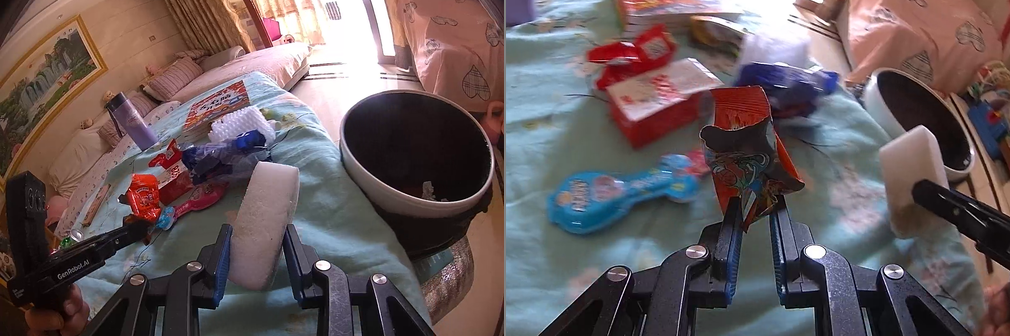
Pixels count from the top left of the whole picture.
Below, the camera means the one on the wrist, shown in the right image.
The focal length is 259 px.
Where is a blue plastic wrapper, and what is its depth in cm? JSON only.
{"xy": [790, 84], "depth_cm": 19.0}
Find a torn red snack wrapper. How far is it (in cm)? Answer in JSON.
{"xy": [742, 147], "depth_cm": 10.5}
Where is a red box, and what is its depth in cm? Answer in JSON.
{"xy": [657, 105], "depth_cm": 17.9}
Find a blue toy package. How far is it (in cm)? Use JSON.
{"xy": [619, 193], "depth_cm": 14.2}
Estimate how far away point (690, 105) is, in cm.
20.1
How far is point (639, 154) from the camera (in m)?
0.181
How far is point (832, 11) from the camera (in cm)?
181.8
